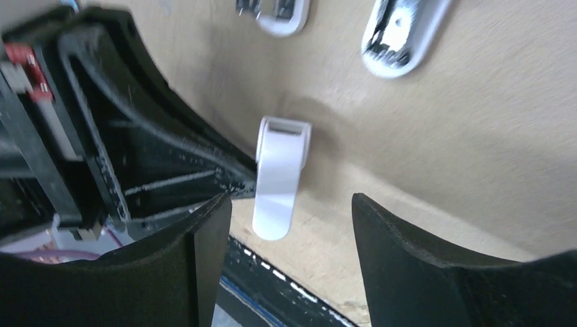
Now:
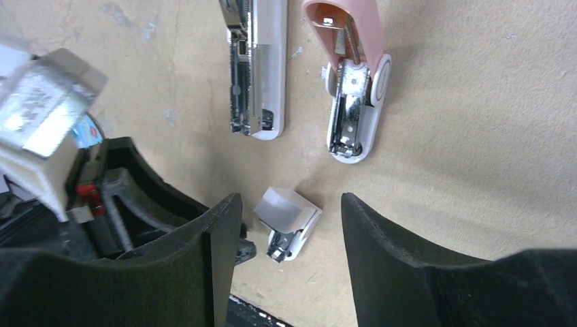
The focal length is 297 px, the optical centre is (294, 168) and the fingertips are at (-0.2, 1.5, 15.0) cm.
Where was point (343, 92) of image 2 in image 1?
out of view
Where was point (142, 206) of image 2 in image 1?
[114, 81]
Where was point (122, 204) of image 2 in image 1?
[83, 69]
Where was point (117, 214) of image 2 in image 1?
[76, 82]
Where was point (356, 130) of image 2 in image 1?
[410, 26]
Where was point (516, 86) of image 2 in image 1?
out of view
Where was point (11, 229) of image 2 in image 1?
out of view
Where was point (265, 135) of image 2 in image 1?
[279, 28]
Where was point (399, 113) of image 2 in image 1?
[478, 7]
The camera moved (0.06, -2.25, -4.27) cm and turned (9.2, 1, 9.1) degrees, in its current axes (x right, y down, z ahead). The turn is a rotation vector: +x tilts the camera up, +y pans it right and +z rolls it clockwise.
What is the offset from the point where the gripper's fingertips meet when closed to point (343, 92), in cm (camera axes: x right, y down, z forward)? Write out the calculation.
Same point in image 1: out of view, so can't triangulate
Depth ≈ 15.8 cm
Right of the camera = (x - centre x) · depth / focal length = (343 - 294) · 15.8 / 297 = 2.6 cm
Down from the camera = (y - centre y) · depth / focal length = (92 - 168) · 15.8 / 297 = -4.0 cm
Offset = (right, down, depth) - fingertips = (2.6, -4.0, 15.8) - (-0.2, 1.5, 15.0) = (2.8, -5.5, 0.8) cm
Would the fingertips close on that exact spot? no
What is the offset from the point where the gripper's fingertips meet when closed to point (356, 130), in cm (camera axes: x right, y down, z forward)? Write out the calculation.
Same point in image 1: (410, 26)
Lens distortion: small
With the camera's turn undone = (410, 26) rotated by (-9.2, -1, -9.1) degrees = (378, 67)
Parallax in y = 67 - 130 = -63 px
Pixels from centre = 67 - 168 = -101 px
Depth = (focal length · move down - pixels from centre · move ahead) / parallax = (297 · (-2.25) - (-101) · (-4.27)) / (-63) = (-668.25 - 431.27) / (-63) = -1099.52 / (-63) = 17.5 cm
Right of the camera = (x - centre x) · depth / focal length = (356 - 294) · 17.5 / 297 = 3.7 cm
Down from the camera = (y - centre y) · depth / focal length = (130 - 168) · 17.5 / 297 = -2.2 cm
Offset = (right, down, depth) - fingertips = (3.7, -2.2, 17.5) - (-0.2, 1.5, 15.0) = (3.9, -3.7, 2.5) cm
Would the fingertips close on that exact spot? no
